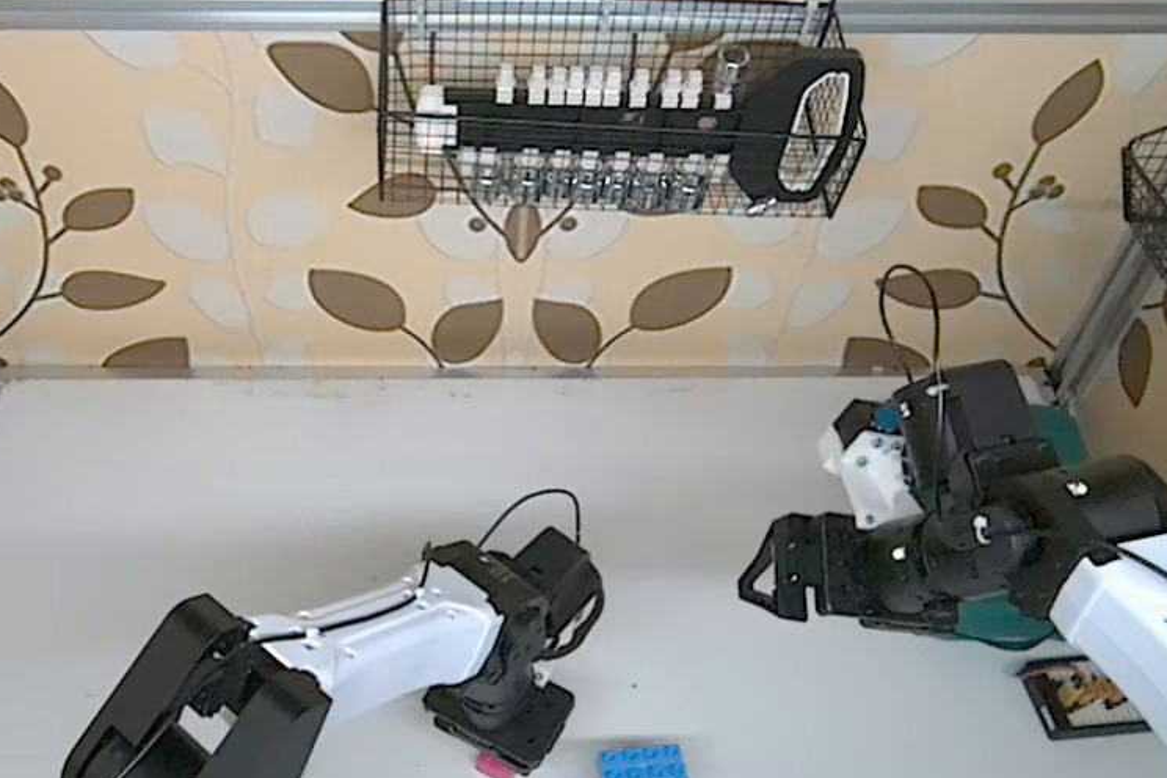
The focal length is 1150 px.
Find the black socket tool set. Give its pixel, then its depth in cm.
(756, 124), 84.8 cm
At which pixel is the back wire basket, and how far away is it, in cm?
(452, 14), 92.6 cm
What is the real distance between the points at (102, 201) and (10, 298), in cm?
17.4
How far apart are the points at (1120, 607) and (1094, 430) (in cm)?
81.1
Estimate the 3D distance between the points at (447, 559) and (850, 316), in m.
0.676
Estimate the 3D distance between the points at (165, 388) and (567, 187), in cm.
52.3
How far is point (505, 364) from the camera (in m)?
1.256
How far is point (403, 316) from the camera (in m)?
1.216
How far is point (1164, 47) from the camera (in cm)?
97.7
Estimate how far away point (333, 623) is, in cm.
60.7
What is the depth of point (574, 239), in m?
1.134
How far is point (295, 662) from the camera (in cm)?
56.0
